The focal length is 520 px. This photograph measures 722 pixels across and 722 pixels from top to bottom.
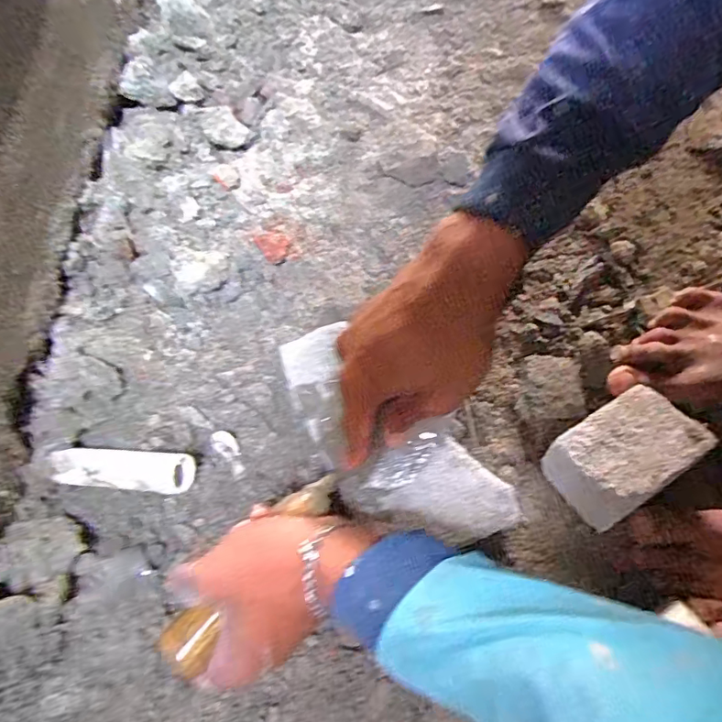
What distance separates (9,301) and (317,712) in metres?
0.414

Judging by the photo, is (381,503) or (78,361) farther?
(78,361)

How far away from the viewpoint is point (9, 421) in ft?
1.422

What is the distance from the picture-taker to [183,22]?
0.627 m

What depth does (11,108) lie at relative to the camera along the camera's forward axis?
0.426m

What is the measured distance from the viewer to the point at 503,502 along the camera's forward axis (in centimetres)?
38.6

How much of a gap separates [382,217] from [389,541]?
0.359 m

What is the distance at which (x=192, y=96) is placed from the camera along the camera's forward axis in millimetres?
597

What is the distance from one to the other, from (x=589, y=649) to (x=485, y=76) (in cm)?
61.6

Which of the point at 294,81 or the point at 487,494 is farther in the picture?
the point at 294,81

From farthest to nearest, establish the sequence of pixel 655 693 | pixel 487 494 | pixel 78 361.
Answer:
1. pixel 78 361
2. pixel 487 494
3. pixel 655 693

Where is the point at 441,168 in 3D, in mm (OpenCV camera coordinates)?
(87, -209, 564)

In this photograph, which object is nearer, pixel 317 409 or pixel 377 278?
pixel 317 409

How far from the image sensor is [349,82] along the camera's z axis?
0.606m

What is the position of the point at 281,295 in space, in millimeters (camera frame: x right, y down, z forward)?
(-80, -66, 525)

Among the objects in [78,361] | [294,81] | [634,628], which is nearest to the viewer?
[634,628]

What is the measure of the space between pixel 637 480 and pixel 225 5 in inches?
28.33

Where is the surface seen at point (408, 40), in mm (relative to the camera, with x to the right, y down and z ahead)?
(58, -394, 639)

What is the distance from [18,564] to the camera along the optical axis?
41.0 cm

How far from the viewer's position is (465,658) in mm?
238

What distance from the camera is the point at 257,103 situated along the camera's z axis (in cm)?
61.2

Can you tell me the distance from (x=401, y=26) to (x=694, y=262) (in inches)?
17.55

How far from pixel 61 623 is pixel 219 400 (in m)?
0.212
